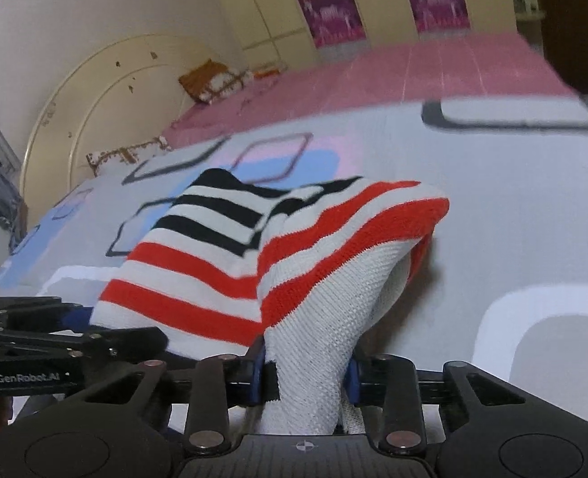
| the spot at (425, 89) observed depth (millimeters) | 1018 |
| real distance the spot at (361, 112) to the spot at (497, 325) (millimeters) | 363 |
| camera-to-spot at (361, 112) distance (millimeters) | 445 |
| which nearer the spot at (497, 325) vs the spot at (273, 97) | spot at (497, 325) |
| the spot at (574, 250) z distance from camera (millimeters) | 173 |
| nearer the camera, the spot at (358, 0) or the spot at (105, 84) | spot at (105, 84) |
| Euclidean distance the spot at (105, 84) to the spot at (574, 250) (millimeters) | 1807 |
